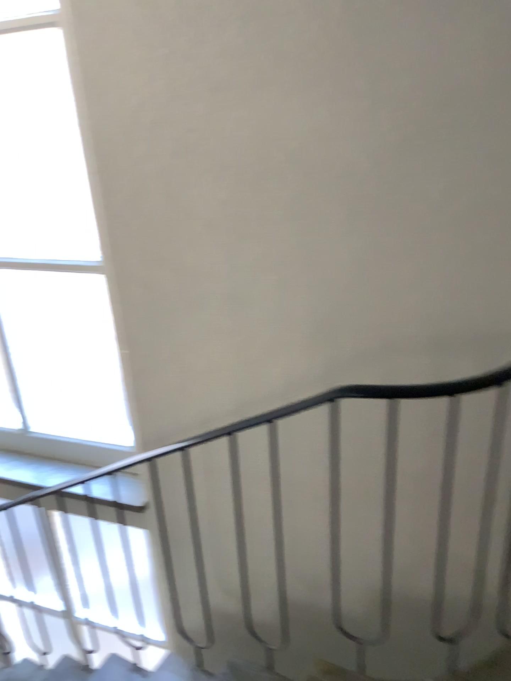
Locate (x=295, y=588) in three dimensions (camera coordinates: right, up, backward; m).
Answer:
(0.16, -1.00, -2.22)

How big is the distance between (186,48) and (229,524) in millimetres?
1686

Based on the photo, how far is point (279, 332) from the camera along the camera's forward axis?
1.82 m

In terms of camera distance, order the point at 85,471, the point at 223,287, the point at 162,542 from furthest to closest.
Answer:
the point at 85,471 > the point at 162,542 > the point at 223,287

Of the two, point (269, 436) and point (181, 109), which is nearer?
point (181, 109)

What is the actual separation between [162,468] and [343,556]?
771mm

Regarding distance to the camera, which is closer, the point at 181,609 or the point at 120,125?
the point at 120,125

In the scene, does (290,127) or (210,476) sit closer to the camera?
(290,127)

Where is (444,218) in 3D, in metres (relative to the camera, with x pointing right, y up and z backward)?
(0.51, 0.31, -1.50)

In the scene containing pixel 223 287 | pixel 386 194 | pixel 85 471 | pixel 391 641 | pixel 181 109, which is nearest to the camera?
pixel 386 194

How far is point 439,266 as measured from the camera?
1556 mm

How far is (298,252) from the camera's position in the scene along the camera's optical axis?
66.5 inches

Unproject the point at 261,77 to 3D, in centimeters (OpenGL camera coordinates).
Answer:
(2, 70, -153)

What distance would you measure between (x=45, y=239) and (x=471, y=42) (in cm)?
173

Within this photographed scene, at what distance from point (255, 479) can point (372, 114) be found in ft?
4.29

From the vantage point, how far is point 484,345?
1.60 meters

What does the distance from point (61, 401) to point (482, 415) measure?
199 centimetres

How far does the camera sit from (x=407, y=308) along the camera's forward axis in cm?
164

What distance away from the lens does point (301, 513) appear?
2072 mm

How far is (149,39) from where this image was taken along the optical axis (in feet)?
5.27

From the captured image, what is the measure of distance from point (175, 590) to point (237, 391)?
3.59ft

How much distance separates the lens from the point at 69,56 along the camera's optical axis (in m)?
1.72

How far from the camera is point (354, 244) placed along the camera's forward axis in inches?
63.8
